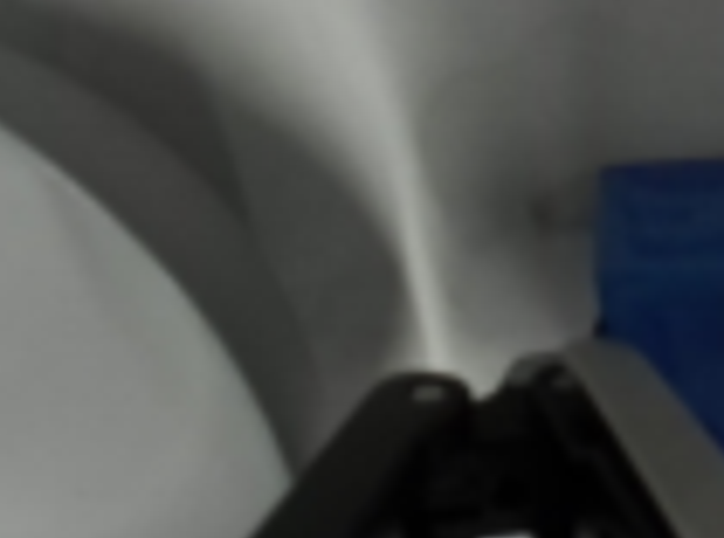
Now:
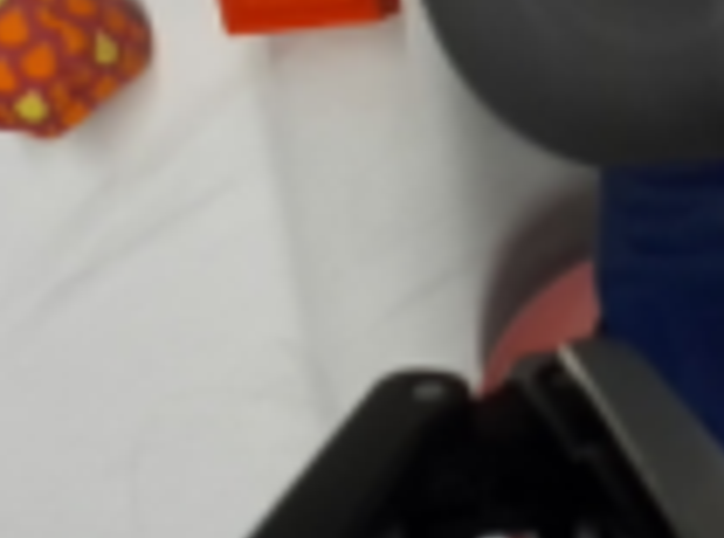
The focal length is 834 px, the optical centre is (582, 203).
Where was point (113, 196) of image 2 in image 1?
out of view
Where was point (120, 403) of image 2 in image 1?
out of view
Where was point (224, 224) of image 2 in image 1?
out of view
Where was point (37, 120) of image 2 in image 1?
out of view
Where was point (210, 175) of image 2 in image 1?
out of view
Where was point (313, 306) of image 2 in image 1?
out of view
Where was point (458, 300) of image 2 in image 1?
out of view
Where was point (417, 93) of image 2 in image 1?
out of view
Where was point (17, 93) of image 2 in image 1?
out of view
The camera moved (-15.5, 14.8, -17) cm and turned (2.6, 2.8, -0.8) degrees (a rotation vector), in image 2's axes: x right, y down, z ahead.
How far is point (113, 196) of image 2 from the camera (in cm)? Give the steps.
Match in image 1: out of view, so can't triangulate
Depth by eye ≈ 35.4 cm
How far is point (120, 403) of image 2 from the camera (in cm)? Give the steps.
Match in image 1: out of view, so can't triangulate
Depth by eye ≈ 37.8 cm
